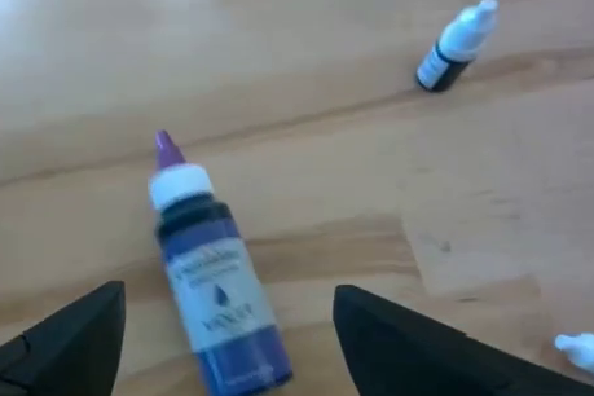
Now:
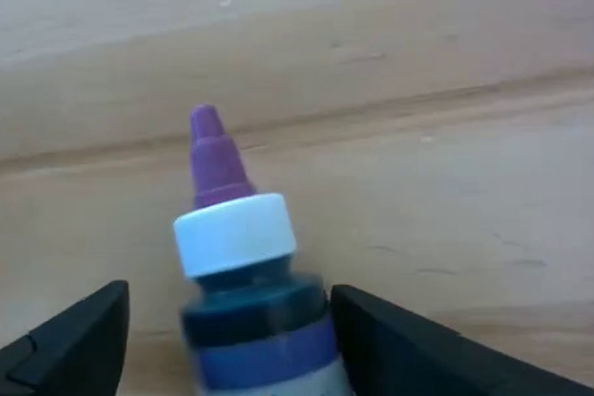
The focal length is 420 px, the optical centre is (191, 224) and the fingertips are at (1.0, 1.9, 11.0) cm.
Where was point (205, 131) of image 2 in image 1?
[162, 141]
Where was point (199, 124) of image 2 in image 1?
[160, 138]
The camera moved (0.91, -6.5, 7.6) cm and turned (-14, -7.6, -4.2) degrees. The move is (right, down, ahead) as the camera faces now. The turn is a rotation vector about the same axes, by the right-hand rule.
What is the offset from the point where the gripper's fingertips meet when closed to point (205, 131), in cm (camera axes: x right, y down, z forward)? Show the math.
Same point in image 1: (162, 141)
Lens distortion: small
Corrected for the turn = (162, 141) rotated by (14, 7.6, 4.2) degrees = (229, 26)
Parallax in y = 26 − 131 = -105 px
Pixels from centre = 26 − 224 = -198 px
Depth = (focal length × move down − pixels from centre × move ahead) ÷ parallax = (420 × (-6.5) − (-198) × 7.6) ÷ (-105) = (-2730 − (-1504.8)) ÷ (-105) = -1225.2 ÷ (-105) = 11.7 cm
Right of the camera = (x − centre x) × depth ÷ focal length = (205 − 191) × 11.7 ÷ 420 = 0.4 cm
Down from the camera = (y − centre y) × depth ÷ focal length = (131 − 224) × 11.7 ÷ 420 = -2.6 cm
Offset = (right, down, depth) − fingertips = (0.4, -2.6, 11.7) − (1.0, 1.9, 11.0) = (-0.6, -4.5, 0.7) cm
Between the fingers? no
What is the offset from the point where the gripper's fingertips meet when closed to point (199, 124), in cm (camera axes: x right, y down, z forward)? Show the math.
Same point in image 1: (160, 138)
Lens distortion: small
Corrected for the turn = (160, 138) rotated by (14, 7.6, 4.2) degrees = (227, 23)
Parallax in y = 23 − 124 = -101 px
Pixels from centre = 23 − 224 = -201 px
Depth = (focal length × move down − pixels from centre × move ahead) ÷ parallax = (420 × (-6.5) − (-201) × 7.6) ÷ (-101) = (-2730 − (-1527.6)) ÷ (-101) = -1202.4 ÷ (-101) = 11.9 cm
Right of the camera = (x − centre x) × depth ÷ focal length = (199 − 191) × 11.9 ÷ 420 = 0.2 cm
Down from the camera = (y − centre y) × depth ÷ focal length = (124 − 224) × 11.9 ÷ 420 = -2.8 cm
Offset = (right, down, depth) − fingertips = (0.2, -2.8, 11.9) − (1.0, 1.9, 11.0) = (-0.8, -4.7, 0.9) cm
Between the fingers? no
